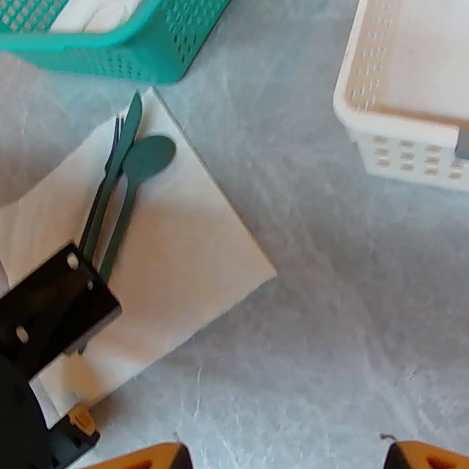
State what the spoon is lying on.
The spoon is lying on a pale napkin.
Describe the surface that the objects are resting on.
The objects rest on a smooth, mottled grey surface.
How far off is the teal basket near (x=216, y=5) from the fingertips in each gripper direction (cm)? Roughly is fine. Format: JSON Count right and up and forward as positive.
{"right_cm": -6, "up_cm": 7, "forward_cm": 36}
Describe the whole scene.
Dark green cutlery lies on a pale napkin at the left, partly hidden by a black mechanical part. A teal basket and a white basket sit near the top corners of a grey surface. Black and orange gripper parts show along the bottom edge.
